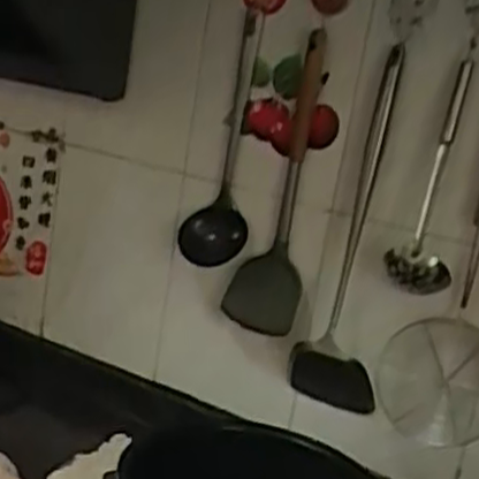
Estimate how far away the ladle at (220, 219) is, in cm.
107.9
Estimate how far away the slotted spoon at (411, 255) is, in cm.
91.1
